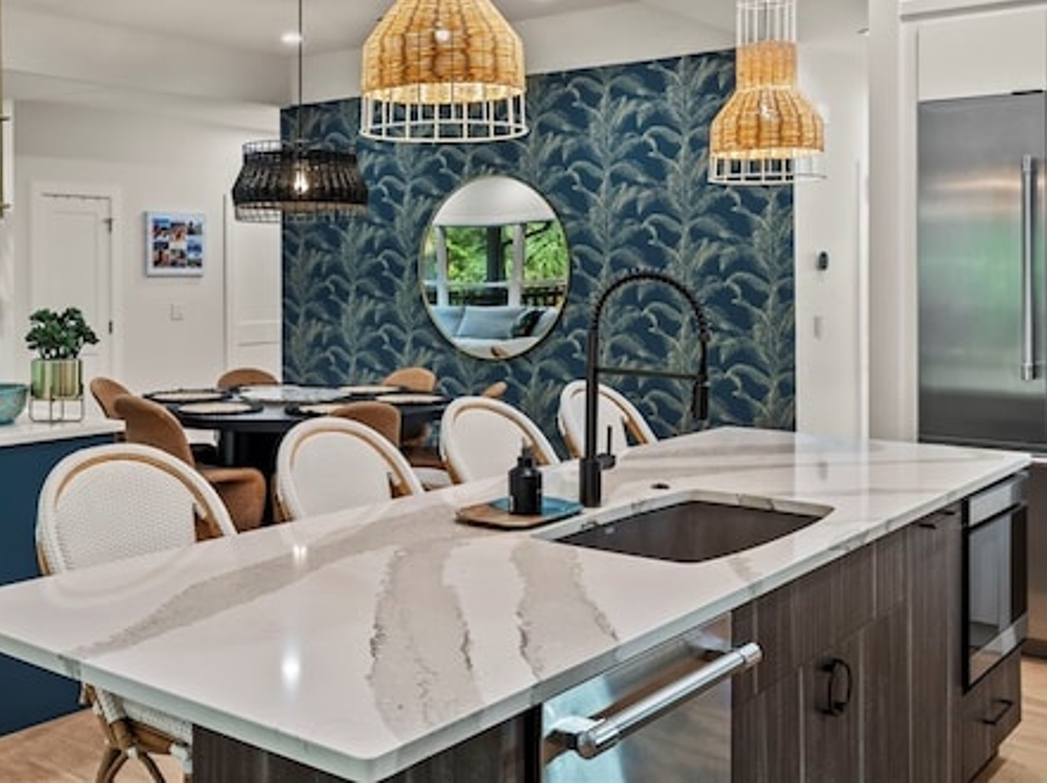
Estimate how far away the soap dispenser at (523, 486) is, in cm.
242.6
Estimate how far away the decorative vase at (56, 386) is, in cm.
385.2
